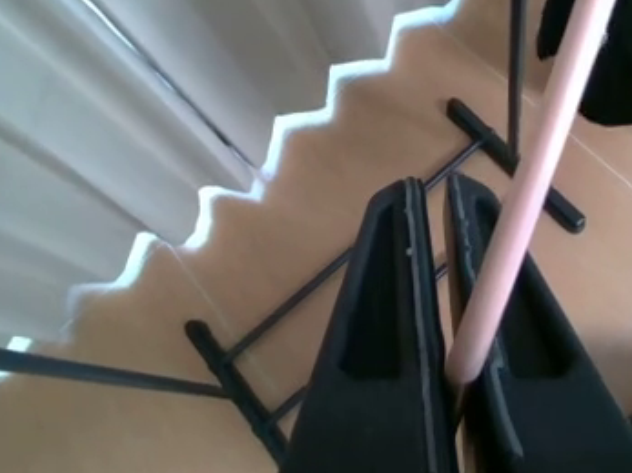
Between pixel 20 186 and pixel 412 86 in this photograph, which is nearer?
pixel 20 186

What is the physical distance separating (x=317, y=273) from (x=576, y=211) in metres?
0.555

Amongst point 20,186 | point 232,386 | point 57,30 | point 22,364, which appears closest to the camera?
point 22,364

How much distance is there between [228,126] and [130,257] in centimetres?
41.1

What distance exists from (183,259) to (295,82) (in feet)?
1.571

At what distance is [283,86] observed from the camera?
1.255m

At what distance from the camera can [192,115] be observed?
42.79 inches

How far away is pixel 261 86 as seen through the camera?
1241 mm

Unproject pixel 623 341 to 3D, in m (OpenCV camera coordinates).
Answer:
(0.588, 0.201, 1.075)

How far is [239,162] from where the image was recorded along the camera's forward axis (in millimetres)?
1279

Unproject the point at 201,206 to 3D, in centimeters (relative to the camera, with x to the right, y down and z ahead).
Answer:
(-25.4, -7.0, 138.5)

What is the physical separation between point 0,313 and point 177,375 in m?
0.361

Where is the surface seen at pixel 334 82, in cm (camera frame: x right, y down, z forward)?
(4.6, -36.6, 140.8)

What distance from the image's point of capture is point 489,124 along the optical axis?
1286 millimetres

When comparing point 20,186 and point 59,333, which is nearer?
point 20,186

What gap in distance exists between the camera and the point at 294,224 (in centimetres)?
135.2

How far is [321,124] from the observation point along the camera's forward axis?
1.409 meters

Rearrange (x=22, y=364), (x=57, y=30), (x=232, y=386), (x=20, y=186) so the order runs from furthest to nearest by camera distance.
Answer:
(x=232, y=386) > (x=20, y=186) > (x=57, y=30) > (x=22, y=364)

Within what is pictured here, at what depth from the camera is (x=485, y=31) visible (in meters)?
1.362

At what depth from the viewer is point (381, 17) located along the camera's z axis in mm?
1283

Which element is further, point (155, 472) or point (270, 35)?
point (155, 472)

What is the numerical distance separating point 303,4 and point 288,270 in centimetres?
55.2

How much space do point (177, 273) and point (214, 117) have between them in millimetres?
421
